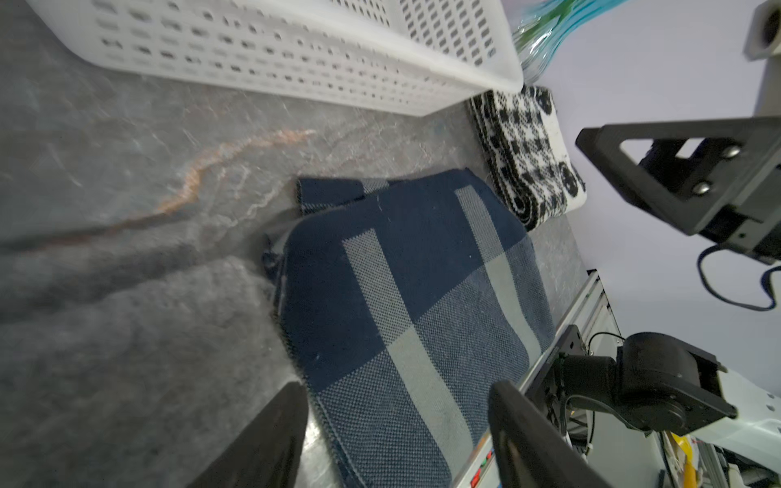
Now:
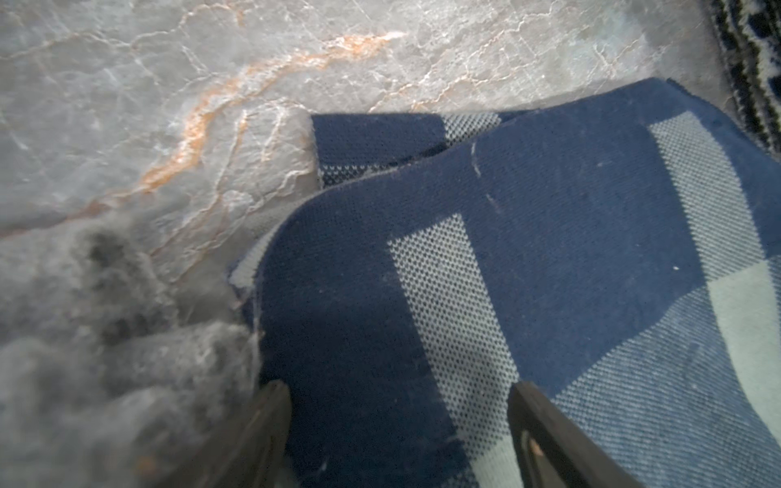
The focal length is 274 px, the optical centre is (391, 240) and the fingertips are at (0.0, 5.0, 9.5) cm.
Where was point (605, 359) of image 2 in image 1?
[443, 298]
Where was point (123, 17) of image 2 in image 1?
[144, 110]
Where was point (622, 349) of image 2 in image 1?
[450, 294]
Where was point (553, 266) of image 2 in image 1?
[416, 254]
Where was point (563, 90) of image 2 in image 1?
[404, 167]
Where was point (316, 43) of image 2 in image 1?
[266, 133]
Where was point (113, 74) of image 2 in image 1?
[138, 143]
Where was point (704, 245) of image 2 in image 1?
[481, 246]
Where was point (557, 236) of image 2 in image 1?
[418, 241]
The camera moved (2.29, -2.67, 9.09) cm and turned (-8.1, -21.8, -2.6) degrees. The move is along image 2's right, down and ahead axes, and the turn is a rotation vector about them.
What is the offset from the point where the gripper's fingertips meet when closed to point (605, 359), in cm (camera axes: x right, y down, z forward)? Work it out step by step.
Match in image 1: (443, 298)
Lens distortion: small
With the camera's turn undone = (443, 298) rotated by (8.1, 21.8, 2.6) degrees = (561, 269)
Parallax in y = 269 - 359 = -90 px
Pixels from centre = 269 - 240 = 29 px
Depth = (focal length * move down - pixels from centre * move ahead) / parallax = (274 * (-2.67) - 29 * 9.09) / (-90) = (-731.58 - 263.61) / (-90) = -995.19 / (-90) = 11.1 cm
Right of the camera: about 8.7 cm
Down from the camera: about 4.5 cm
Offset = (right, down, depth) - fingertips = (8.7, 4.5, 11.1) - (0.0, 5.0, 9.5) = (8.7, -0.5, 1.6) cm
Between the fingers? no
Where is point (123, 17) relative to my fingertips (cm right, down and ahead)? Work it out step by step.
Match in image 1: (144, 110)
Lens distortion: small
With the camera's turn undone = (144, 110) rotated by (8.1, 21.8, 2.6) degrees = (285, 86)
Parallax in x = 285 - 123 = 162 px
Pixels from centre = 285 - 391 = -106 px
Depth = (focal length * move right - pixels from centre * move ahead) / parallax = (274 * 2.29 - (-106) * 9.09) / 162 = (627.46 - (-963.54)) / 162 = 1591 / 162 = 9.8 cm
Right of the camera: about -9.7 cm
Down from the camera: about -7.5 cm
Offset = (right, down, depth) - fingertips = (-9.7, -7.5, 9.8) - (0.0, 5.0, 9.5) = (-9.7, -12.5, 0.3) cm
Between the fingers? no
